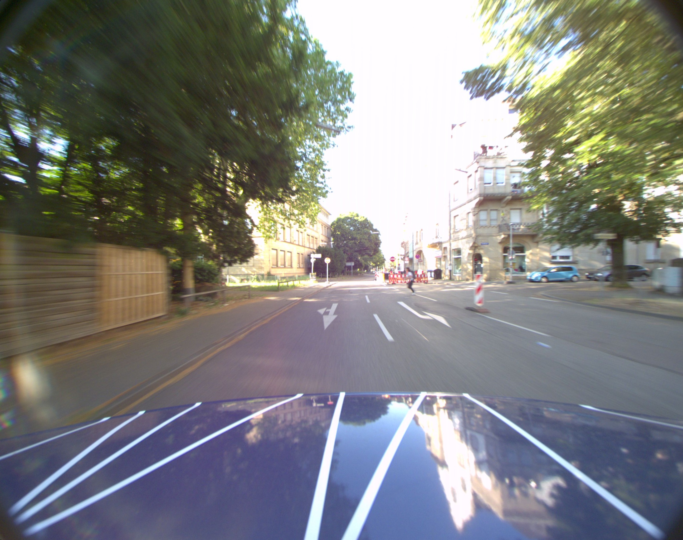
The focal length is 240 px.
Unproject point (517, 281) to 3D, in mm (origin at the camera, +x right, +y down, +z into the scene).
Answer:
(17455, 924, 23899)

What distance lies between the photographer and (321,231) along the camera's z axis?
56.4 m

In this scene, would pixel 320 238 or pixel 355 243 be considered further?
pixel 355 243

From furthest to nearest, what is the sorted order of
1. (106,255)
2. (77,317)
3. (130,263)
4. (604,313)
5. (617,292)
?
(617,292) → (604,313) → (130,263) → (106,255) → (77,317)

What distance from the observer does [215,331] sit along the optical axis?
6.43 meters

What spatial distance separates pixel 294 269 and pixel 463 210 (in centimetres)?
2632

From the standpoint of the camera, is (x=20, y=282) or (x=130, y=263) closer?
(x=20, y=282)

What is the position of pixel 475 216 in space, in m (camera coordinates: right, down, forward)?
(13.49, -5.69, 24.40)

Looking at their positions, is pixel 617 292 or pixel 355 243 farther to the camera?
pixel 355 243

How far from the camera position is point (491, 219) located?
24.5 meters

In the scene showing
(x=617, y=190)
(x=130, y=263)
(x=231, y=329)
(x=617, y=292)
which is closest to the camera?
(x=130, y=263)

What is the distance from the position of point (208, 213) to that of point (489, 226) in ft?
83.7

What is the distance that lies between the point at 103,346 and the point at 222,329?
7.55ft

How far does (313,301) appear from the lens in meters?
13.1

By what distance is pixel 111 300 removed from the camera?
200 inches

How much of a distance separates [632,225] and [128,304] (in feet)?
67.8

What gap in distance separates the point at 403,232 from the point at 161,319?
62453mm

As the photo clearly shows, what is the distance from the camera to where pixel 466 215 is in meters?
26.1

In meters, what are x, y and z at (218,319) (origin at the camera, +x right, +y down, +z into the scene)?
(-4.00, 1.51, 7.69)

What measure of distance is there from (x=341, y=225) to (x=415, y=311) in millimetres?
49787

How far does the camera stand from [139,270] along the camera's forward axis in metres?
5.79

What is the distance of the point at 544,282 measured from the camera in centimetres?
2096

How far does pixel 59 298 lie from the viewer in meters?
4.15
